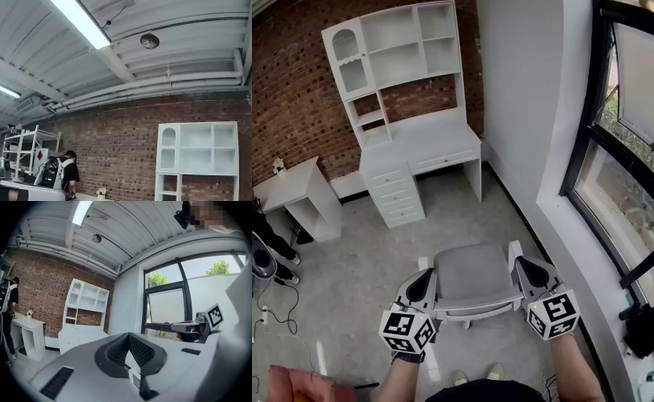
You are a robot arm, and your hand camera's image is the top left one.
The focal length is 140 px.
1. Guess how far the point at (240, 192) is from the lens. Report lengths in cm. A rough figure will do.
Its depth is about 103 centimeters.
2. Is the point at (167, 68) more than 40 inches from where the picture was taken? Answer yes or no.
yes
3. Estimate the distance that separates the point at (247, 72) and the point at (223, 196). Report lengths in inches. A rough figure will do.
That's roughly 70 inches.
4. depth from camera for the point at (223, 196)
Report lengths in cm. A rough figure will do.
I'd estimate 113 centimeters.
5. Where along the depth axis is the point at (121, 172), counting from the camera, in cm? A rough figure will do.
208 centimeters, roughly.
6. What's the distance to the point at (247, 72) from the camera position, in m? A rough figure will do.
Roughly 1.52 meters from the viewpoint.
